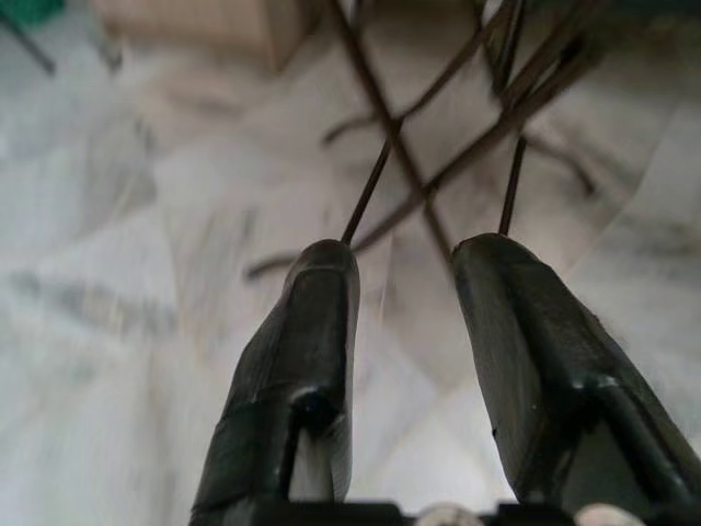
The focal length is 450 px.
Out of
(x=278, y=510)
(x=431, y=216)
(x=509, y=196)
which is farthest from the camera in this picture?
(x=509, y=196)

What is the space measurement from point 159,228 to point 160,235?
1.8 centimetres

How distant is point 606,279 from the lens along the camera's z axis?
0.866 meters

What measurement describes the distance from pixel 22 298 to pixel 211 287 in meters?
0.373

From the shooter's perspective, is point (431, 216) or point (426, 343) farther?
point (426, 343)

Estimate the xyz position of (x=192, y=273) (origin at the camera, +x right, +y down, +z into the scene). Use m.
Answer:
(-0.315, 0.033, 0.877)

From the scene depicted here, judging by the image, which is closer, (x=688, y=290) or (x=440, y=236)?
(x=440, y=236)

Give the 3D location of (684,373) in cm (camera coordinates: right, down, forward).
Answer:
(59.4, 20.8, 78.4)

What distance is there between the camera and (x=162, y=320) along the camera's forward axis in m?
0.826

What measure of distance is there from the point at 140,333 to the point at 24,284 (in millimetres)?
281

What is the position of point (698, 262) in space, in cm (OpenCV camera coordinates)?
(70.1, 1.2, 88.8)

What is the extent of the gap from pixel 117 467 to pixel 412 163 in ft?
2.141

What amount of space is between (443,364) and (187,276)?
20.32 inches

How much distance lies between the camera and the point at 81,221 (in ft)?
3.110

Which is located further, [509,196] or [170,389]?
[509,196]

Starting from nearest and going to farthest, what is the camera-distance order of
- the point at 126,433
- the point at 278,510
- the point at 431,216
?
the point at 278,510 → the point at 431,216 → the point at 126,433

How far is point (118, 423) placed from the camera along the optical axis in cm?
73.7

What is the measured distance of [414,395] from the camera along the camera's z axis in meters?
0.750

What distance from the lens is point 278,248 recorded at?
902 mm

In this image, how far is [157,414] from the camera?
740 millimetres

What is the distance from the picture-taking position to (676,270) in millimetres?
879

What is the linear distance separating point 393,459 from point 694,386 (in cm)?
55.0

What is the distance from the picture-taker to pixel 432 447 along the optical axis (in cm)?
70.4
